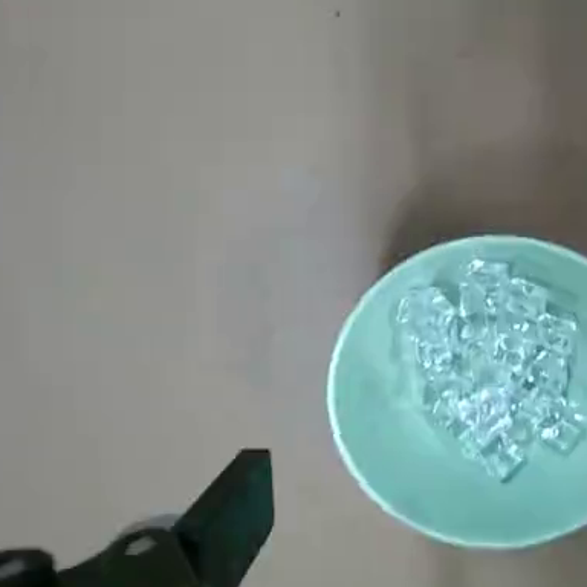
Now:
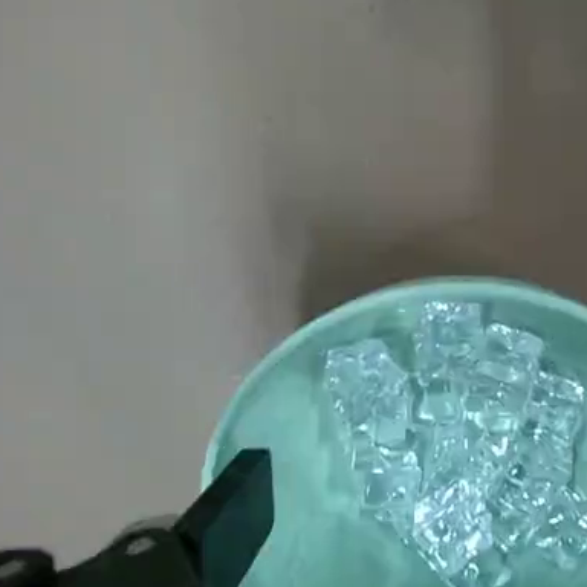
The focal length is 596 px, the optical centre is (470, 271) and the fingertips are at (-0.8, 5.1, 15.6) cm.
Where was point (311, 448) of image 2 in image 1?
[386, 364]
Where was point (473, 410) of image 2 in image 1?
[499, 336]
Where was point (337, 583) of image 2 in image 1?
[402, 456]
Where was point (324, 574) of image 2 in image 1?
[394, 451]
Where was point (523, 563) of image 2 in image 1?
[531, 447]
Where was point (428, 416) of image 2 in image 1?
[468, 340]
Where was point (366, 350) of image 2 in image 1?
[427, 294]
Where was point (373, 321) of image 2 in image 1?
[433, 270]
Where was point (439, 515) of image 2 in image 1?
[473, 413]
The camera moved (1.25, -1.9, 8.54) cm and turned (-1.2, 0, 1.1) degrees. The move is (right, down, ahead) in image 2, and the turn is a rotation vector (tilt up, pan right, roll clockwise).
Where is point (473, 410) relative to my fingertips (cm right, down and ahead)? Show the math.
In image 1: (499, 336)
Lens distortion: small
Without the rotation = (499, 336) rotated by (1.2, 0, -1.1) degrees = (500, 323)
Shift in y = 323 - 410 = -87 px
Pixels from centre = 323 - 271 = 52 px
Depth = (focal length * move down - pixels from centre * move ahead) / shift = (596 * (-1.9) - 52 * 8.54) / (-87) = (-1132.4 - 444.08) / (-87) = -1576.48 / (-87) = 18.1 cm
Right of the camera = (x - centre x) * depth / focal length = (473 - 470) * 18.1 / 596 = 0.1 cm
Down from the camera = (y - centre y) * depth / focal length = (410 - 271) * 18.1 / 596 = 4.2 cm
From the fingertips = (right, down, depth) - fingertips = (0.1, 4.2, 18.1) - (-0.8, 5.1, 15.6) = (0.9, -0.9, 2.5) cm
If I closed now, would that point be between the fingertips? no
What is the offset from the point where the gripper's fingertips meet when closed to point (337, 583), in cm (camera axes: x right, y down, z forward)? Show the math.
In image 1: (402, 456)
Lens distortion: small
Without the rotation = (402, 456) rotated by (1.2, 0, -1.1) degrees = (406, 444)
Shift in y = 444 - 583 = -139 px
Pixels from centre = 444 - 271 = 173 px
Depth = (focal length * move down - pixels from centre * move ahead) / shift = (596 * (-1.9) - 173 * 8.54) / (-139) = (-1132.4 - 1477.42) / (-139) = -2609.82 / (-139) = 18.8 cm
Right of the camera: about -4.3 cm
Down from the camera: about 10.0 cm
From the fingertips = (right, down, depth) - fingertips = (-4.3, 10.0, 18.8) - (-0.8, 5.1, 15.6) = (-3.5, 4.9, 3.2) cm
If I closed now, would that point be between the fingertips? no
